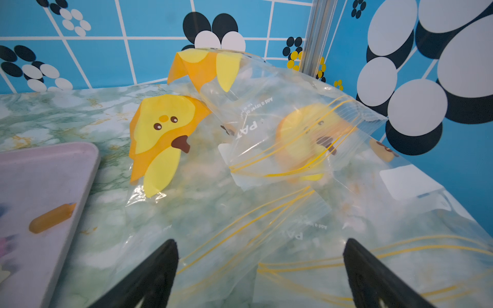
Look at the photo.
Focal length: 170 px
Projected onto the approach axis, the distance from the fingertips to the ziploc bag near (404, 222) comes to 7.9 centimeters.
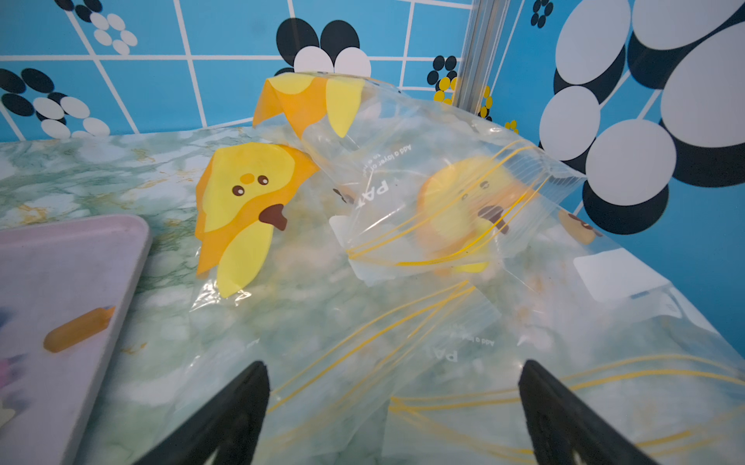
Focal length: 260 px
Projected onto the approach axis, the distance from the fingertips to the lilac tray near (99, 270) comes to 9.0 centimeters.
